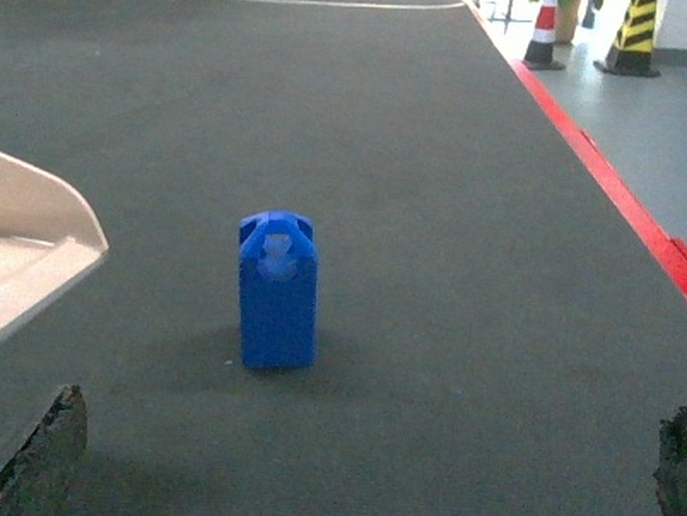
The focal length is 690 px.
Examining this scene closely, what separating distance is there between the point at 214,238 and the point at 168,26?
2.571 ft

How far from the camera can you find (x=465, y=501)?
350 mm

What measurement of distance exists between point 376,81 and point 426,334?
23.05 inches

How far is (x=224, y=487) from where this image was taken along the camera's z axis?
0.344m

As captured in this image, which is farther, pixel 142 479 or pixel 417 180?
pixel 417 180

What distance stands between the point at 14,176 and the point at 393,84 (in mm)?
706

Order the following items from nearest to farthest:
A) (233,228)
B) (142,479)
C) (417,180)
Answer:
1. (142,479)
2. (233,228)
3. (417,180)

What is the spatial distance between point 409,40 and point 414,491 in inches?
38.48

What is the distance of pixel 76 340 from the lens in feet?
1.395

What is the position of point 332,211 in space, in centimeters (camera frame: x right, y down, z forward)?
(-1.1, -4.2, 61.1)

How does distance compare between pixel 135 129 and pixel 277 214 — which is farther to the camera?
pixel 135 129

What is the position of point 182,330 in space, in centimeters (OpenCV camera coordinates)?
(-10.6, 4.7, 44.2)

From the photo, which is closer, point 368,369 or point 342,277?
point 368,369

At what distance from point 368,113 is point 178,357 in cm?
51.0

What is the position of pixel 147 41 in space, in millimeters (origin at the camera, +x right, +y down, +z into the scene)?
(-322, -355, 1086)

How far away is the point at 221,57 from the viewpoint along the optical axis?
1027mm

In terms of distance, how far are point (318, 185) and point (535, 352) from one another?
28.2cm

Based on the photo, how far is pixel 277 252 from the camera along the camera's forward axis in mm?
404

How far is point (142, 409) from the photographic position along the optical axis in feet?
1.252

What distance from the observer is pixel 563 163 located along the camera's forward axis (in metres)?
0.751

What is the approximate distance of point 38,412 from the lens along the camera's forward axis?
0.287 feet

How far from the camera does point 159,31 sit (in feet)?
3.771

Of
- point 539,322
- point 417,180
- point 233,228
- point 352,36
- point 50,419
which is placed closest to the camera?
point 50,419
